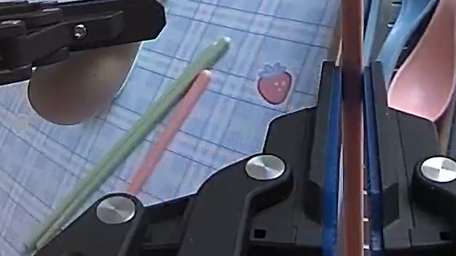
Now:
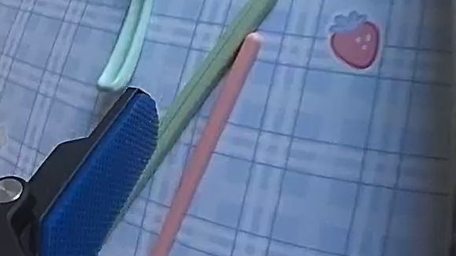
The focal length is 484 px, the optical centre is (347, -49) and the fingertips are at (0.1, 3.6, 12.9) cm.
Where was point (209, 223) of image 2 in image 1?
[154, 197]
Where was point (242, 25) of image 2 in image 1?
[200, 63]
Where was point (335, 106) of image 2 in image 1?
[252, 129]
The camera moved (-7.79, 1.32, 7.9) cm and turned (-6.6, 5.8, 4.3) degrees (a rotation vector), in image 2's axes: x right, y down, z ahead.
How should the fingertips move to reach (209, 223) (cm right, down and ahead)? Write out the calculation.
Match in image 1: (154, 197)
Lens distortion: too large to triangulate
Estimated depth ≈ 19.5 cm
Right of the camera ≈ -6.5 cm
Down from the camera ≈ 12.8 cm
From the fingertips = (right, down, depth) - fingertips = (-6.5, 12.8, 19.5) - (0.1, 3.6, 12.9) = (-6.6, 9.2, 6.6) cm
Between the fingers? no
